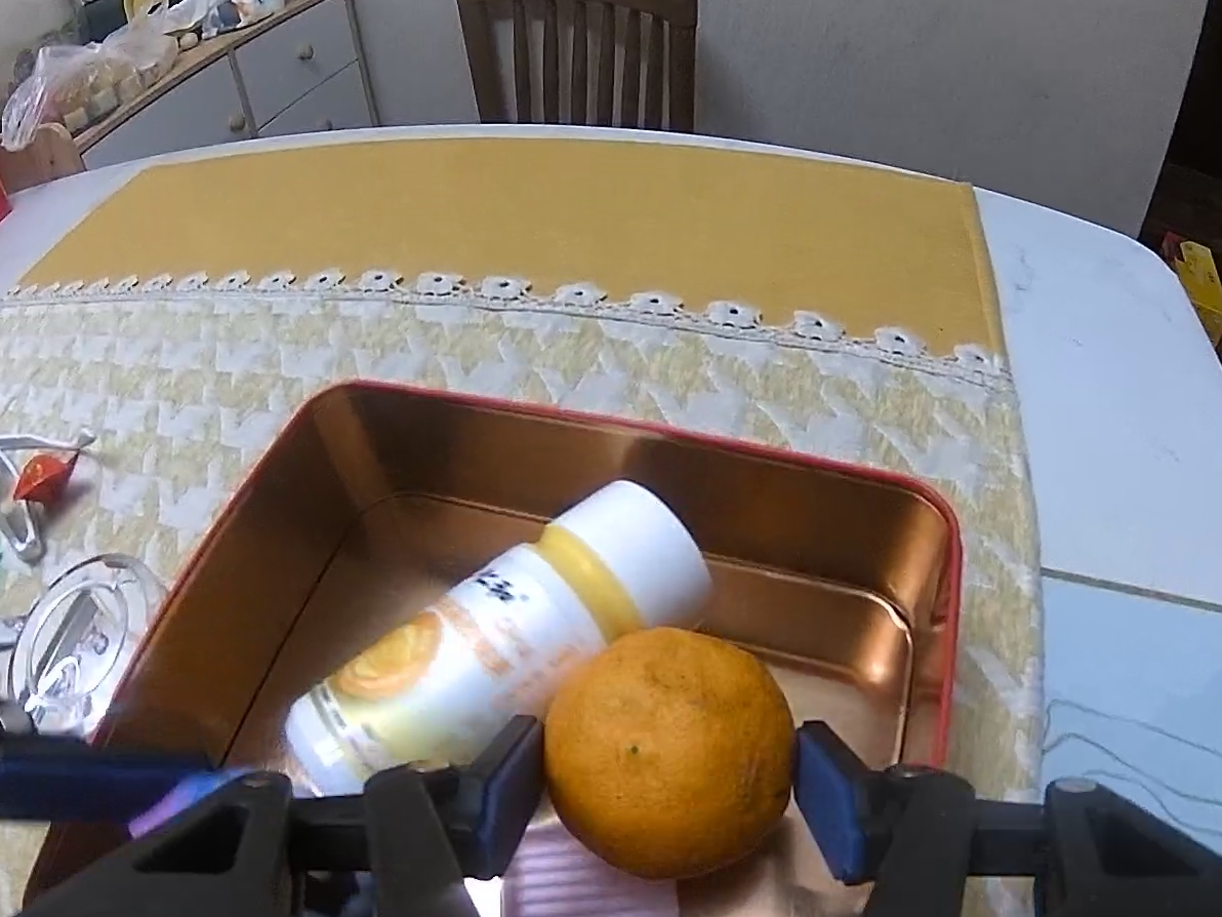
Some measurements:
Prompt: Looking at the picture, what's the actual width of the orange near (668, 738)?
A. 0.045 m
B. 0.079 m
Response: A

